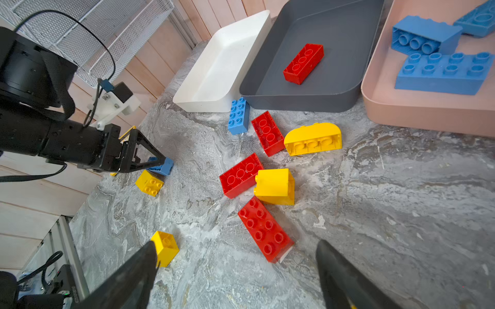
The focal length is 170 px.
A time-of-flight sensor at the camera times light round trips. Which gives the shorter round trip: the blue lego near (435, 76) or the blue brick near (239, 110)?
Answer:
the blue lego
If the camera were level and pointing due north, would the grey tray near (337, 24) be toward the east or west?
Answer:
east
A vertical line sweeps across the photo from left to right. Which does it reach last, the blue lego near (435, 76) or the blue brick near (239, 110)?
Answer:
the blue lego
If the blue lego near (435, 76) gets towed away from the middle of the image, which side goes last, left or right?
Answer:
left
